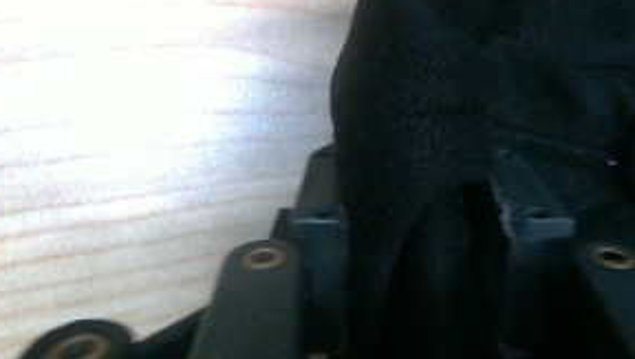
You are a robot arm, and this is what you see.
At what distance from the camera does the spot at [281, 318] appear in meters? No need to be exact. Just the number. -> 0.06
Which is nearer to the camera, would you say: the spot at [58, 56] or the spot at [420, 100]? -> spot at [420, 100]
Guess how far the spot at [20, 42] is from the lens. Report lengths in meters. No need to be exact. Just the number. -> 0.14
